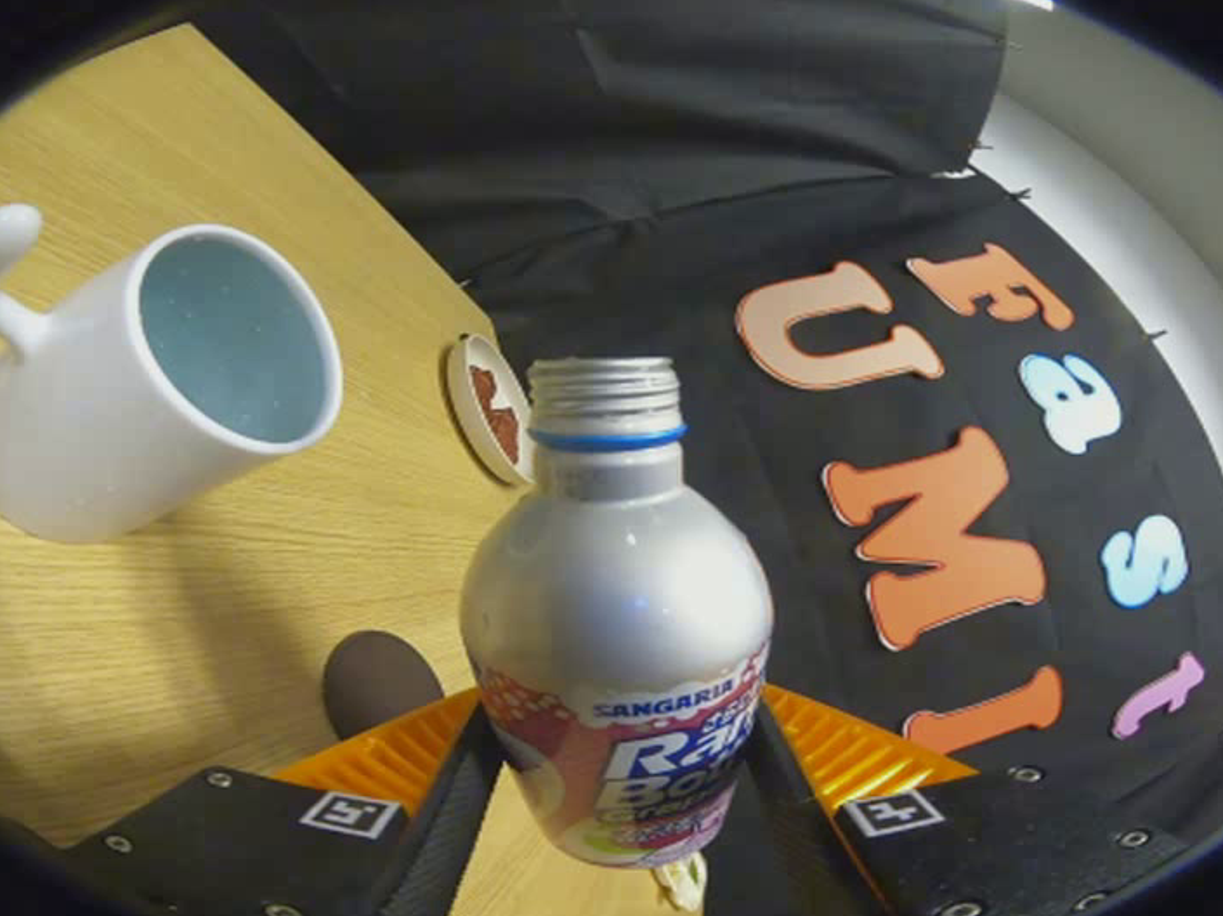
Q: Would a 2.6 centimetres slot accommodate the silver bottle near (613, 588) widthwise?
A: no
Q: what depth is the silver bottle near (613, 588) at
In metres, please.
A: The silver bottle near (613, 588) sits about 0.092 metres away.
